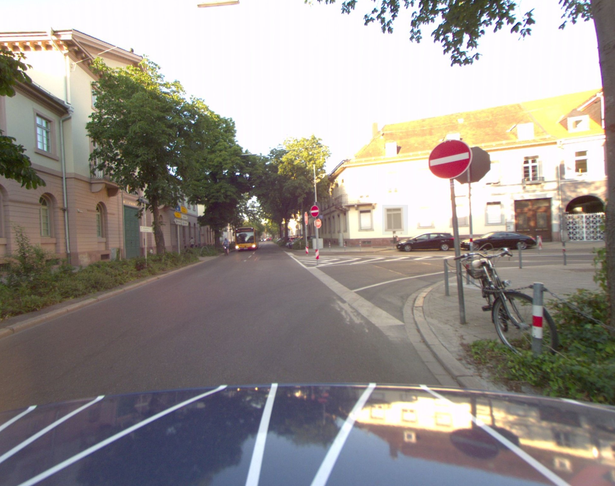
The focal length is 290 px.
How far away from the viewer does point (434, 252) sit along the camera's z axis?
2408 centimetres

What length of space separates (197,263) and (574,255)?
21881mm

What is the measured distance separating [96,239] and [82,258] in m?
1.94

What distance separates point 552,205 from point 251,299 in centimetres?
2889

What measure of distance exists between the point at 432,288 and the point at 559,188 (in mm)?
24552

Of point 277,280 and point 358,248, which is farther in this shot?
point 358,248

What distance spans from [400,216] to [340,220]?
765 centimetres

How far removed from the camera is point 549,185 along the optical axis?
26225mm

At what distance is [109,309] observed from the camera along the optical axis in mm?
7129

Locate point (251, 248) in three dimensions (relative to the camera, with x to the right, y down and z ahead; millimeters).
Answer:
(-7198, 730, 35354)

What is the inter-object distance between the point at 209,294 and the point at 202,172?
77.7ft

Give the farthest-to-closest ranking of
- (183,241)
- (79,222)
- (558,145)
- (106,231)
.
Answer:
(183,241) → (558,145) → (106,231) → (79,222)

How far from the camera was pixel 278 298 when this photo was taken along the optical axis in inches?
301

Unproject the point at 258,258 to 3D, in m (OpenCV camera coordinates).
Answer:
(-3.89, 1.21, 21.80)

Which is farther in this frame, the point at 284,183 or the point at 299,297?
the point at 284,183

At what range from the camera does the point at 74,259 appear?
15335 mm

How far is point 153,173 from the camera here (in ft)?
47.6

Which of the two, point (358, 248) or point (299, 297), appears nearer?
point (299, 297)

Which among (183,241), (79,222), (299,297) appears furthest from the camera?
(183,241)

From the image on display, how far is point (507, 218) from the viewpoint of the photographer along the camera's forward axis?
2704 centimetres

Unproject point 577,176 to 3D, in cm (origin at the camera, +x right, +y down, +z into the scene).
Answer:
(2136, -532, 2588)

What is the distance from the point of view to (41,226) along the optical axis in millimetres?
14099

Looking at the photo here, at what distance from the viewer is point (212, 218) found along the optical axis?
32.0 metres
